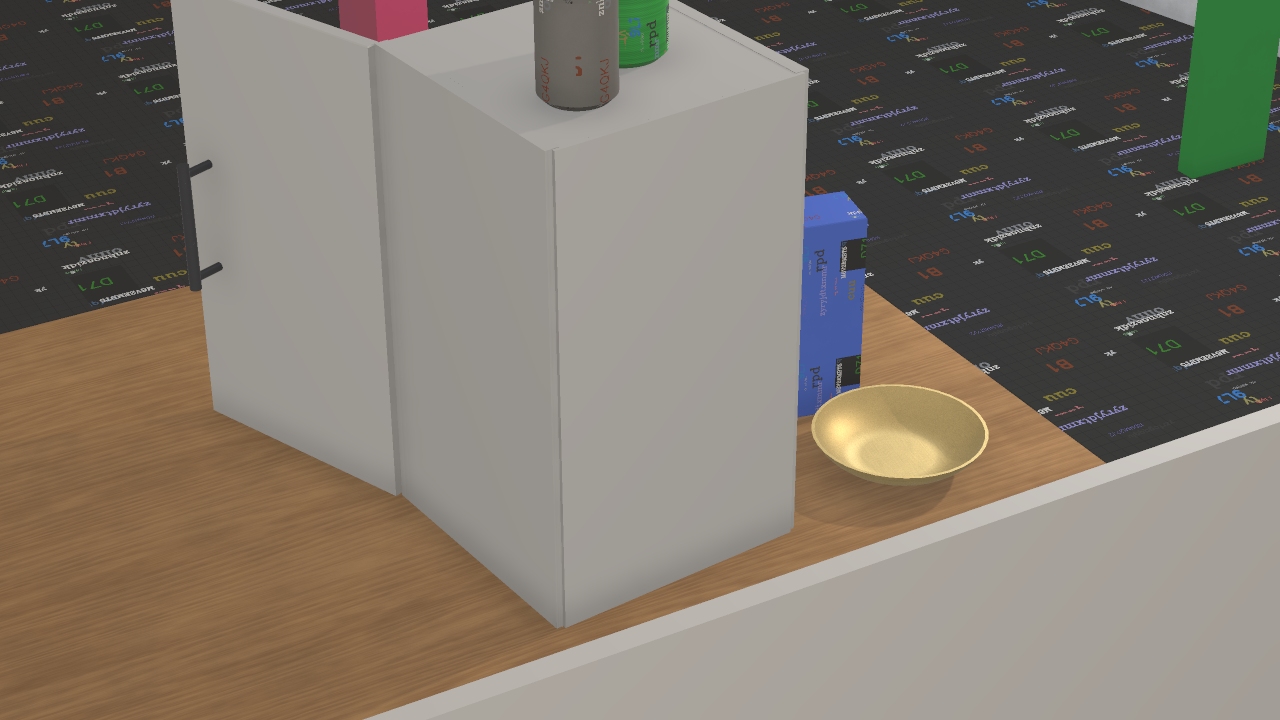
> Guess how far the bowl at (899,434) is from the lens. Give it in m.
2.31 m
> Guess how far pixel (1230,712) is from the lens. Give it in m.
2.02 m
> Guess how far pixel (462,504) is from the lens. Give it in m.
2.14 m
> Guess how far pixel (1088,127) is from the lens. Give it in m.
4.77 m
